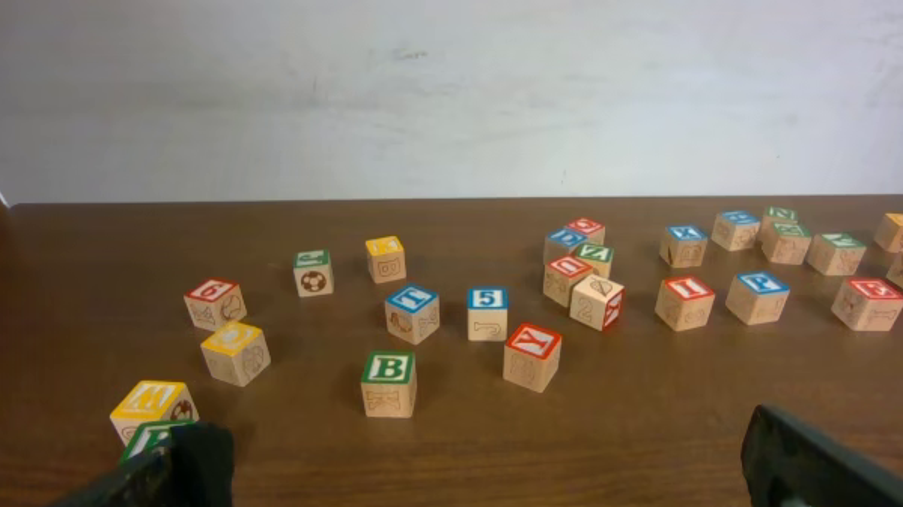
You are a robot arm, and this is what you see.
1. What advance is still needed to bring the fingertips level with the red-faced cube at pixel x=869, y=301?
256 millimeters
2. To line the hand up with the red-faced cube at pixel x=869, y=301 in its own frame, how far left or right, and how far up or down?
right by 306 millimeters, then down by 113 millimeters
